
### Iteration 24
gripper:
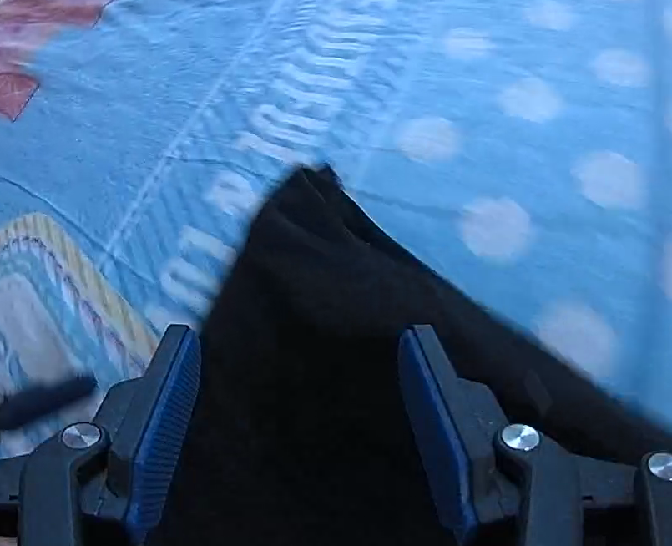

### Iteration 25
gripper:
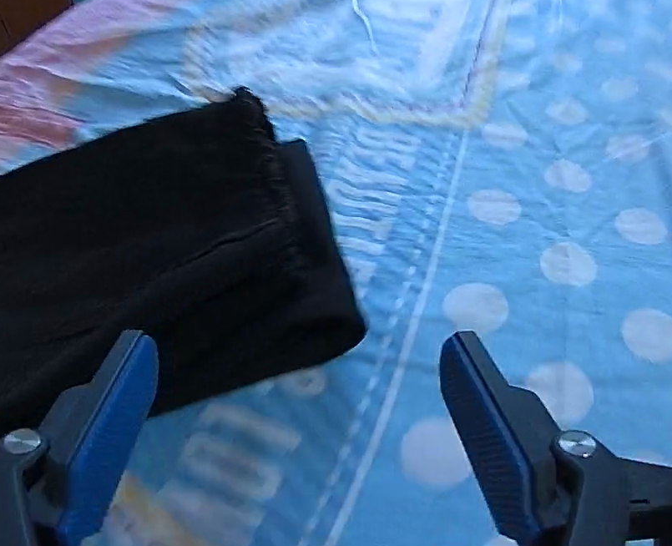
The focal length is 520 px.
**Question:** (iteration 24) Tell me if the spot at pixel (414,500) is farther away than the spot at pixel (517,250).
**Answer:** no

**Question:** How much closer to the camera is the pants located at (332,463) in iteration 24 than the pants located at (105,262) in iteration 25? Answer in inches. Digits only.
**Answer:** 2.7

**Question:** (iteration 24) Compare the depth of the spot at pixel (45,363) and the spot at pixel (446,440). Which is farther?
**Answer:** spot at pixel (45,363)

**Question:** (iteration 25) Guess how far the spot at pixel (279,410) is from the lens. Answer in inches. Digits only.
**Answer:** 8.7

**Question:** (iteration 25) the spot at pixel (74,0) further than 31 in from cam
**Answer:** yes

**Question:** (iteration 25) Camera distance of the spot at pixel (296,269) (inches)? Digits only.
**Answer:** 8.8

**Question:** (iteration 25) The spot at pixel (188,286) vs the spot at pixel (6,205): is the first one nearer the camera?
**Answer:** yes

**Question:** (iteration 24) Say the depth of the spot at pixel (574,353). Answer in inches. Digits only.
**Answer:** 6.9

